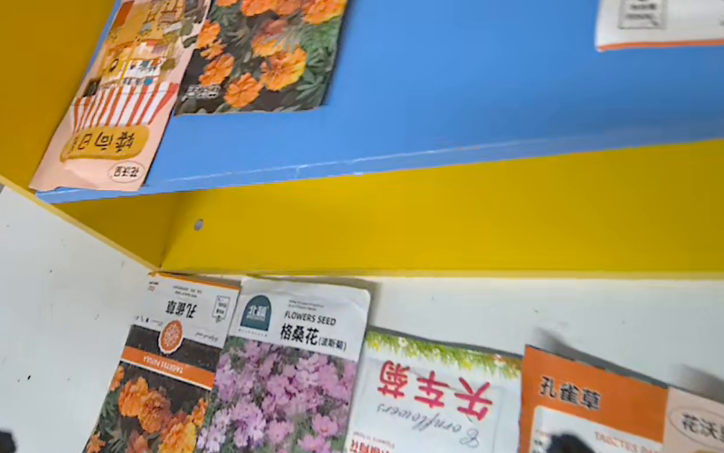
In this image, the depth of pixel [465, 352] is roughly 0.375 meters.
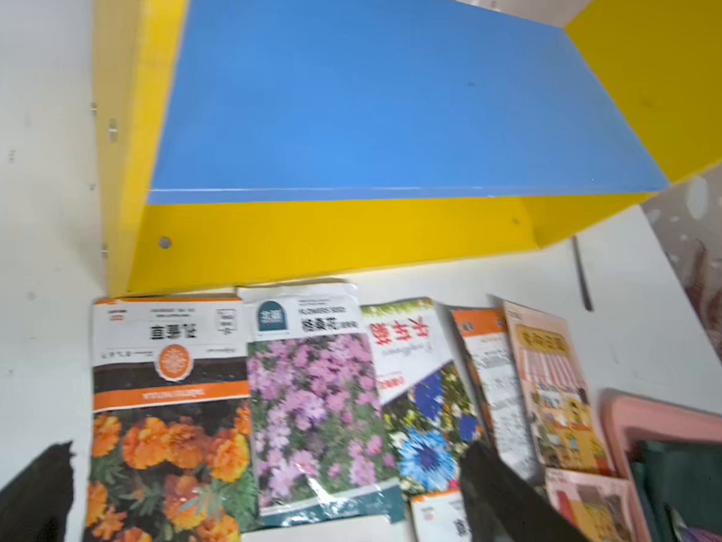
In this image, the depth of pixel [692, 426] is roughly 0.577 meters.
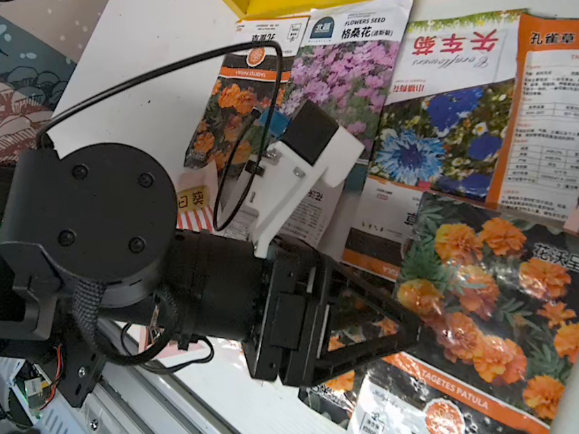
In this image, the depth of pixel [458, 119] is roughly 0.371 meters.
